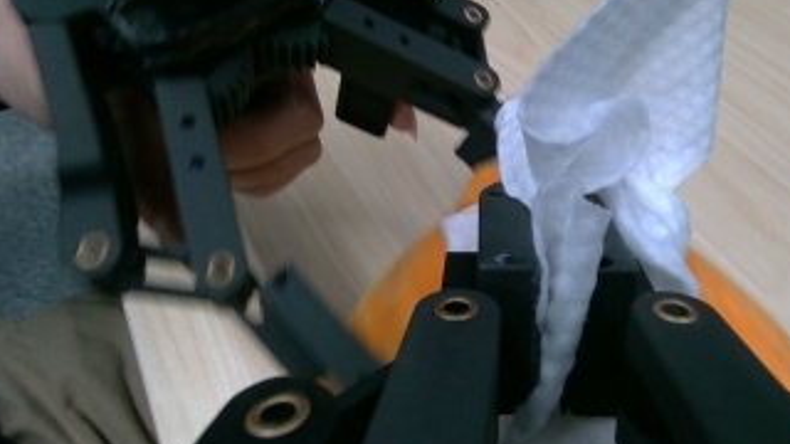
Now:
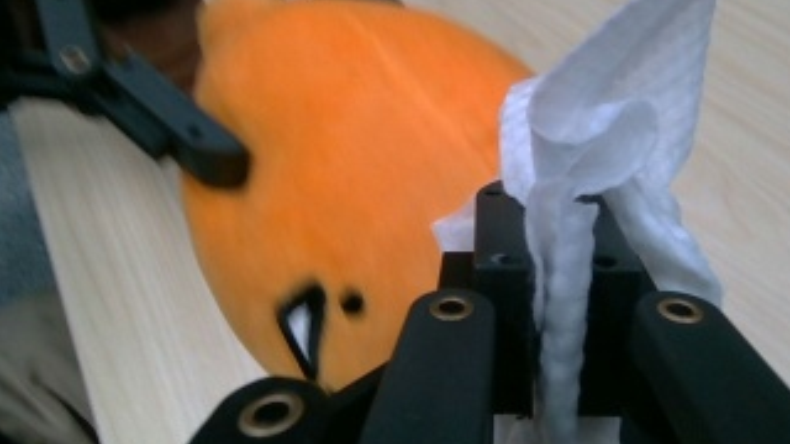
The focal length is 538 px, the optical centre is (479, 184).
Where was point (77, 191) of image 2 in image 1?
hidden
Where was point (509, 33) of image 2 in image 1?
hidden
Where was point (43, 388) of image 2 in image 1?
[76, 412]
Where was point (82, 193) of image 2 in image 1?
hidden
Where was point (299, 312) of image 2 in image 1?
hidden
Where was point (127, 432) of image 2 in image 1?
out of view
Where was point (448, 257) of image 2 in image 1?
on the gripper
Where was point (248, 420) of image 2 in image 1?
on the gripper
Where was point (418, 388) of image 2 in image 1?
on the gripper
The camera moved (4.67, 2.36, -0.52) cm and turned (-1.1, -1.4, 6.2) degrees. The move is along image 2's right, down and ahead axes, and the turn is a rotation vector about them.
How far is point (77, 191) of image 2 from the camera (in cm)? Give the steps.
In image 1: hidden, so can't triangulate
Depth by eye ≈ 25.6 cm
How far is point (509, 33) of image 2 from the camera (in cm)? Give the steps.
In image 1: hidden, so can't triangulate
Depth by eye ≈ 31.4 cm
